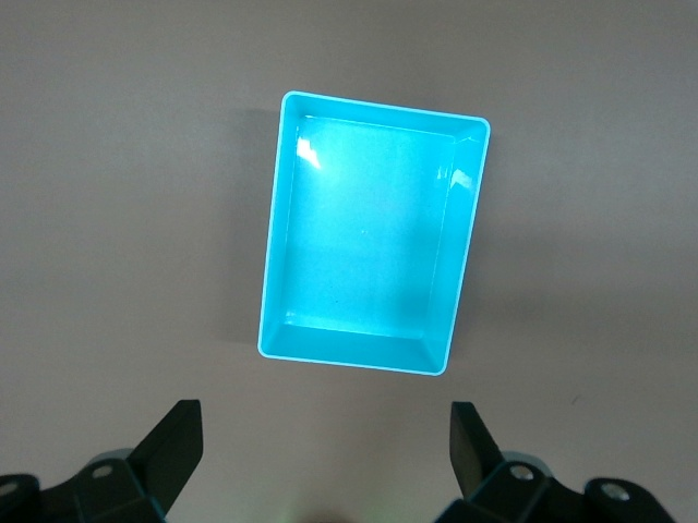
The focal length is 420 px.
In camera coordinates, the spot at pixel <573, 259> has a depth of 25 in.
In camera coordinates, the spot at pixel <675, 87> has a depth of 23 in.
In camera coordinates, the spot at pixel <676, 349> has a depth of 26 in.
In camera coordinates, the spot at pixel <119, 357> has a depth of 25 in.
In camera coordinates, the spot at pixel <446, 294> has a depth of 22 in.
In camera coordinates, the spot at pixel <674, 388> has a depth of 27 in.
